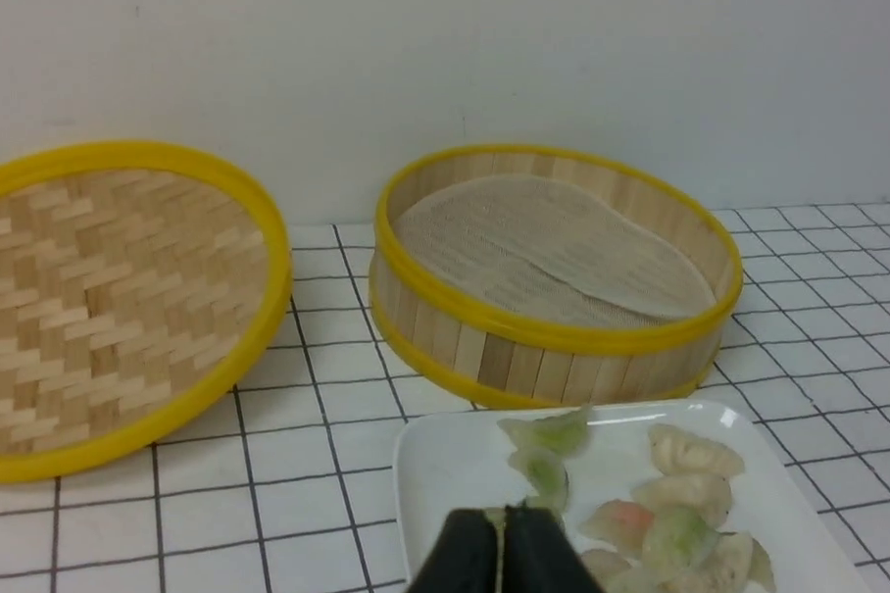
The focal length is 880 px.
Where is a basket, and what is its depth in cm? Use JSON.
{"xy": [513, 360], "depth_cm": 53.1}
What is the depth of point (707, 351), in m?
0.584
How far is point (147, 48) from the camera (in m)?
0.562
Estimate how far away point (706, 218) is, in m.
0.670
